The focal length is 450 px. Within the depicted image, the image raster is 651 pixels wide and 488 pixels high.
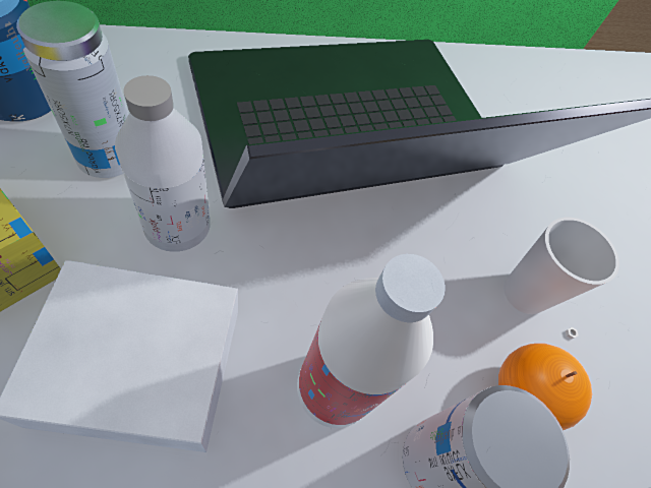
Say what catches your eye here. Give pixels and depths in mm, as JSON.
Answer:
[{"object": "box", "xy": [124, 358], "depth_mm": 315}, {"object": "jar", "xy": [76, 80], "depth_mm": 345}, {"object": "bottle", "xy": [163, 167], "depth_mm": 322}, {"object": "laptop", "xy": [358, 102], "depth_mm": 550}]

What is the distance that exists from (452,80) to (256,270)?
385 millimetres

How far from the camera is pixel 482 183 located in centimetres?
52.9

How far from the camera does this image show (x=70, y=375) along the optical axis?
0.303 m

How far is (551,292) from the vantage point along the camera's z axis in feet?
1.297

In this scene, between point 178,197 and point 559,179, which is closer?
point 178,197

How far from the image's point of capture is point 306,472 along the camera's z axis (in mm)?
342

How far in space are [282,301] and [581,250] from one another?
0.925 feet

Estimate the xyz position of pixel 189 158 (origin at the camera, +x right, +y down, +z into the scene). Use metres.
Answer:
(-0.101, -0.064, 0.332)

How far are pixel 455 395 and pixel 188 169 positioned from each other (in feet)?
0.964

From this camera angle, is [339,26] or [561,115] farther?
[339,26]

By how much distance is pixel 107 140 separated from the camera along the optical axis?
0.404 metres

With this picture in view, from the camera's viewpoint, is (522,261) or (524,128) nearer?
(524,128)

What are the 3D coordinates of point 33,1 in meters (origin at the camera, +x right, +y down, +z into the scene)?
(-0.493, -0.409, 0.752)

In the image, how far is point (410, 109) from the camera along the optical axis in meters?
0.557

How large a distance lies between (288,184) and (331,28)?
25.14 inches

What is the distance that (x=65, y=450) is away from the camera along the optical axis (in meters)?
0.324

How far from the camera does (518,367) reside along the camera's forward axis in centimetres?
36.1
